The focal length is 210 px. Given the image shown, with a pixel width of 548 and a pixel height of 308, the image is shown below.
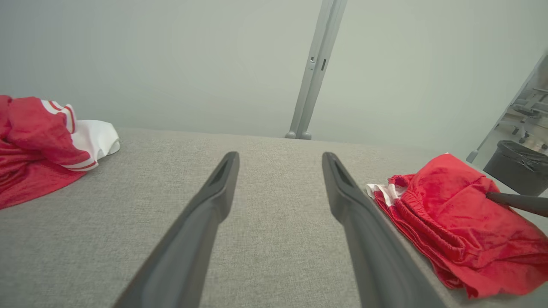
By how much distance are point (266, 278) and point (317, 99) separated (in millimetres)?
632

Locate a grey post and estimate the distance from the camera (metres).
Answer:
(315, 68), 0.664 metres

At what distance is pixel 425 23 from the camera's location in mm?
652

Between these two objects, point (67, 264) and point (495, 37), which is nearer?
point (67, 264)

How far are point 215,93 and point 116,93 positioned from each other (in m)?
0.272

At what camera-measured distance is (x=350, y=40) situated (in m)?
0.640

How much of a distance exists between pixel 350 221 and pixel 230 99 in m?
0.624

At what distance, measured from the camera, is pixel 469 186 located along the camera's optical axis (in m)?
0.262

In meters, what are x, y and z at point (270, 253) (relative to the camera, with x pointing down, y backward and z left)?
(0.103, -0.200, 0.003)

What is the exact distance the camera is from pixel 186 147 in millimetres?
330

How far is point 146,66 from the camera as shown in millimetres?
556

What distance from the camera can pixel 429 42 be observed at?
0.688 meters

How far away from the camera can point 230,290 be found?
0.549 feet

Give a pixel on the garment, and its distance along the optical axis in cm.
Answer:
[450,214], 24.7 cm

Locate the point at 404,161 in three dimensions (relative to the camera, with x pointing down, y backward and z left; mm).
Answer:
(30, -447, -285)

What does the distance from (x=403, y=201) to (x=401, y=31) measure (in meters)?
0.634

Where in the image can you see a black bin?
(517, 164)

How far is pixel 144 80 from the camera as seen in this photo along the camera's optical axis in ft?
1.877

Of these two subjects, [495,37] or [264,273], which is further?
[495,37]

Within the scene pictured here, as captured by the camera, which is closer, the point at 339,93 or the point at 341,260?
the point at 341,260
